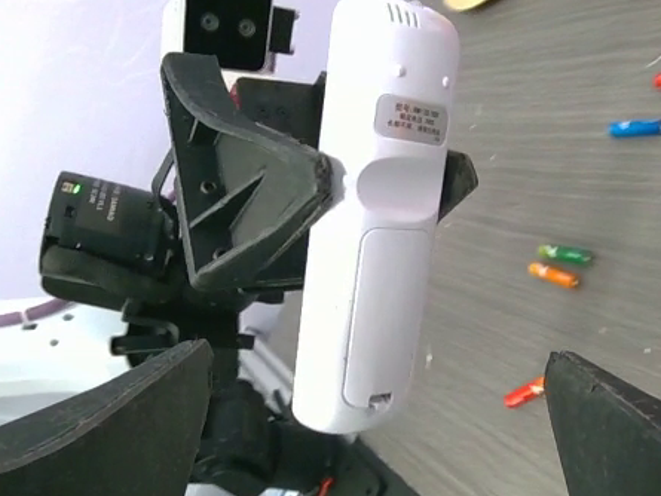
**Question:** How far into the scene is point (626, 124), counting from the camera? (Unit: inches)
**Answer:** roughly 15.3 inches

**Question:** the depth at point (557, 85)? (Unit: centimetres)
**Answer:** roughly 47.4 centimetres

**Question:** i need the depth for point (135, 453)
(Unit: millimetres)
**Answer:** roughly 107 millimetres

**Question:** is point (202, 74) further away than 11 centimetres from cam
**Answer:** yes

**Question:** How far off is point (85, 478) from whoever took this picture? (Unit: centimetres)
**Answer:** roughly 9.0 centimetres

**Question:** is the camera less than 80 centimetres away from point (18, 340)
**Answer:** yes

